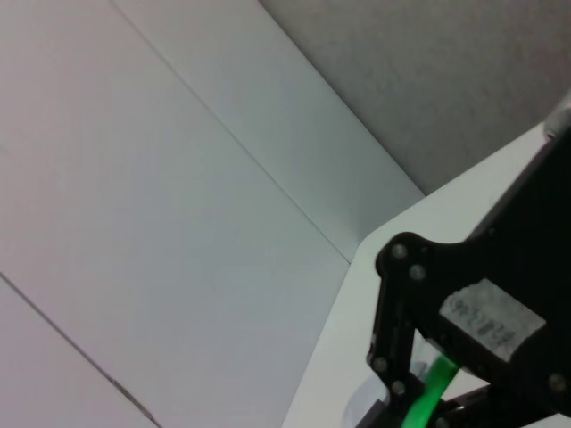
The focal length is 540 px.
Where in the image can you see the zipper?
[430,392]

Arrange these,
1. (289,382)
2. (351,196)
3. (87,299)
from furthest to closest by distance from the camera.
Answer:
1. (351,196)
2. (289,382)
3. (87,299)

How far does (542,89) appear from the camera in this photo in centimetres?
93.1

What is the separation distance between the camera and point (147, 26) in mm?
693

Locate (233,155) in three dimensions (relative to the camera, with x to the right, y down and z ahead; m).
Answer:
(-0.060, -0.079, 0.701)

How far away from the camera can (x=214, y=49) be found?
0.786 meters

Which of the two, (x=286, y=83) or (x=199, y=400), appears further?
(x=286, y=83)

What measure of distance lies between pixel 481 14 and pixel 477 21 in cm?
1.2

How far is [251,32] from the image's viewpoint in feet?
2.912

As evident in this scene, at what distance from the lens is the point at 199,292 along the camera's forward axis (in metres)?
0.555

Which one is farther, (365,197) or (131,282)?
(365,197)

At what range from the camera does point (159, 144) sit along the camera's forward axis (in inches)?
23.96

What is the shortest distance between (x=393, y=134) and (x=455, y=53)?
17.6 cm

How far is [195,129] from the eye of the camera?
2.195 ft

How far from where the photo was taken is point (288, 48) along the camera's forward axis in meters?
0.960

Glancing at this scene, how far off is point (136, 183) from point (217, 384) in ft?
0.710

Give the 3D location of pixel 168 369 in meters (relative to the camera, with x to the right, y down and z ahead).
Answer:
(-0.100, 0.138, 0.490)

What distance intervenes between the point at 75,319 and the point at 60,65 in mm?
268
